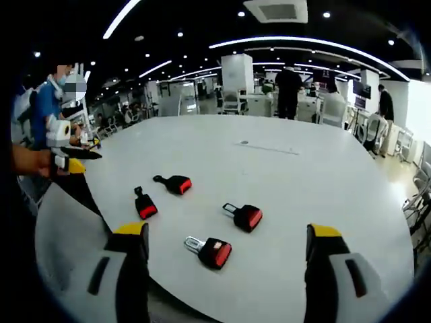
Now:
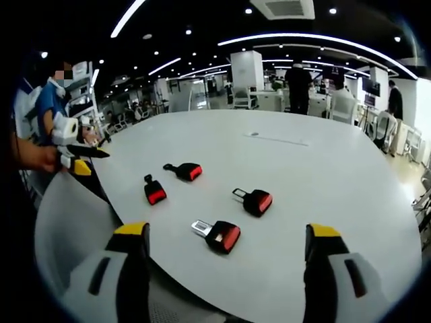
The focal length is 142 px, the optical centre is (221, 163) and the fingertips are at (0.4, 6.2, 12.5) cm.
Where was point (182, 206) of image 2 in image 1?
[173, 221]
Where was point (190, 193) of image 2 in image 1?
[181, 207]
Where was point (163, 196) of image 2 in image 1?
[154, 211]
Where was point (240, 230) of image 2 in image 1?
[231, 247]
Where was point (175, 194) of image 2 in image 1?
[166, 209]
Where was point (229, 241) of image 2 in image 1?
[221, 257]
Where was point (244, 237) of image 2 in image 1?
[236, 253]
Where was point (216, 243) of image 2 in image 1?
[209, 259]
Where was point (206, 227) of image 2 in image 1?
[198, 244]
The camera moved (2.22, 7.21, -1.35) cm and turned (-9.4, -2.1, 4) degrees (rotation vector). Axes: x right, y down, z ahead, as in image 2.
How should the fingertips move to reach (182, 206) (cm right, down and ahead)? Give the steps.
Same point in image 1: (173, 221)
Lens distortion: too large to triangulate
Depth by eye ≈ 31.2 cm
Right of the camera ≈ -9.1 cm
Down from the camera ≈ 10.0 cm
Offset = (right, down, depth) − fingertips = (-9.1, 10.0, 31.2) − (0.4, 6.2, 12.5) = (-9.5, 3.8, 18.7) cm
Would the fingertips close on that exact spot? no
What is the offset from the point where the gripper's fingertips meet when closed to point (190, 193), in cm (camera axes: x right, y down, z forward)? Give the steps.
Same point in image 1: (181, 207)
Lens distortion: too large to triangulate
Depth by eye ≈ 34.8 cm
Right of the camera ≈ -7.7 cm
Down from the camera ≈ 7.6 cm
Offset = (right, down, depth) − fingertips = (-7.7, 7.6, 34.8) − (0.4, 6.2, 12.5) = (-8.1, 1.4, 22.3) cm
Would the fingertips close on that exact spot? no
